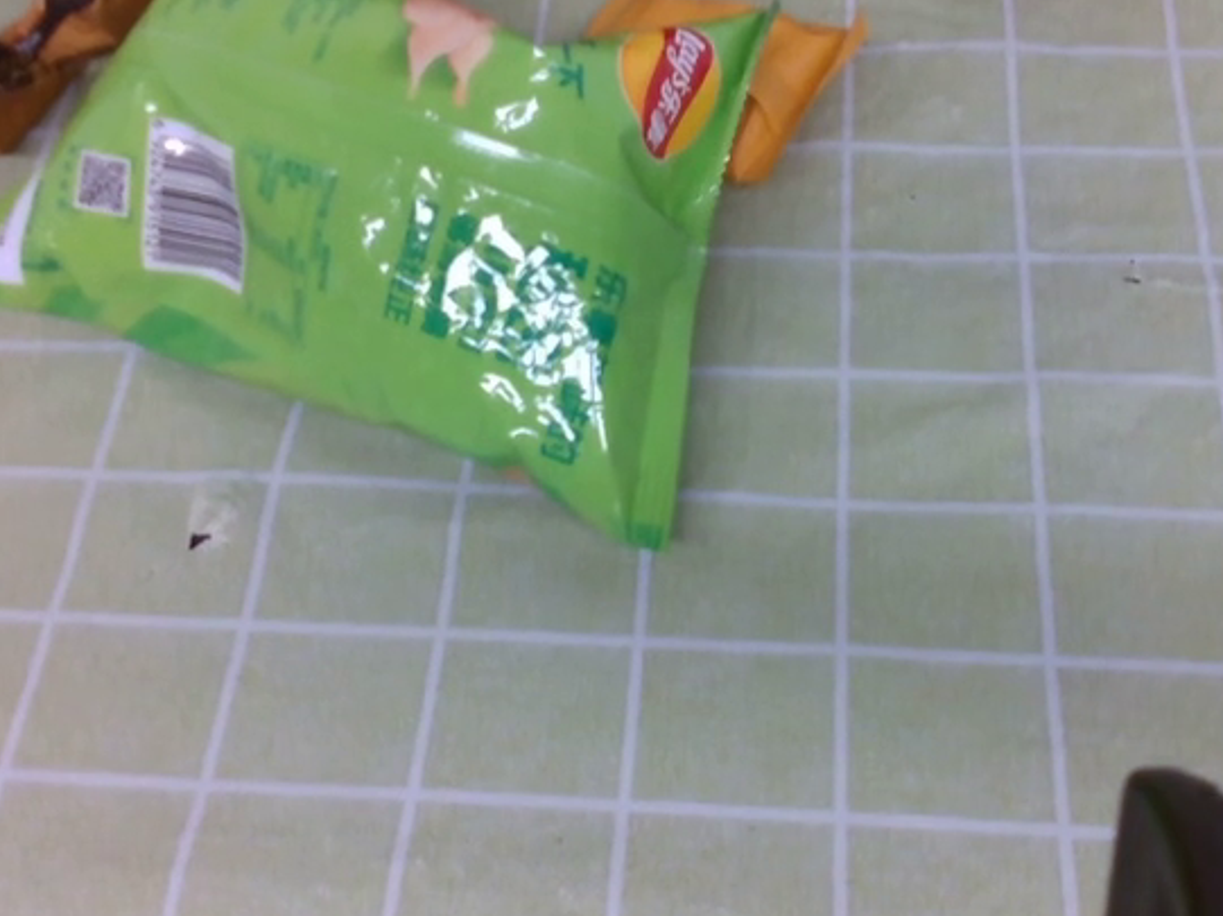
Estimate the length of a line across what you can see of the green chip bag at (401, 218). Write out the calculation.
Actual size ≈ 17.0 cm
Endpoints: (53, 150), (701, 278)
Size in the image = √((701 - 53)² + (278 - 150)²) = 661 px
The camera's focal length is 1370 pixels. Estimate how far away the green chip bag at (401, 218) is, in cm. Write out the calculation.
Distance = focal length · actual size / size in the image = 1370 · 17.0 / 661 = 35.2 cm
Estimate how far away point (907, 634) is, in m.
0.327
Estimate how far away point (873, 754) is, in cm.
31.3
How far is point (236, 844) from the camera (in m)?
0.307
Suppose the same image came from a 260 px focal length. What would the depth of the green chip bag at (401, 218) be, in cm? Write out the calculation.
Distance = focal length · actual size / size in the image = 260 · 17.0 / 661 = 6.7 cm
